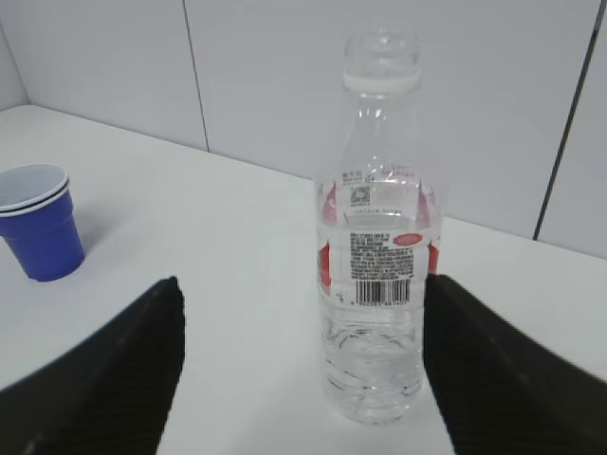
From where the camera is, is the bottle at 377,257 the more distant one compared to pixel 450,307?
Yes.
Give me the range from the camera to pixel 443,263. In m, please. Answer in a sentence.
The z-distance from the camera to pixel 443,263 is 0.395 m.
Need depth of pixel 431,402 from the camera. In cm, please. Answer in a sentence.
Along the camera's viewing axis, pixel 431,402 is 28.9 cm out.
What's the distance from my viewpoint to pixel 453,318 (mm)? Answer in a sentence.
From where the picture was taken, pixel 453,318 is about 97 mm away.
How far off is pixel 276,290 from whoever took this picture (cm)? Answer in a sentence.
The z-distance from the camera to pixel 276,290 is 37.7 cm.
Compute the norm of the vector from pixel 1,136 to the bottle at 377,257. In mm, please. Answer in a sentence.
From pixel 1,136 to the bottle at 377,257 it is 666 mm.
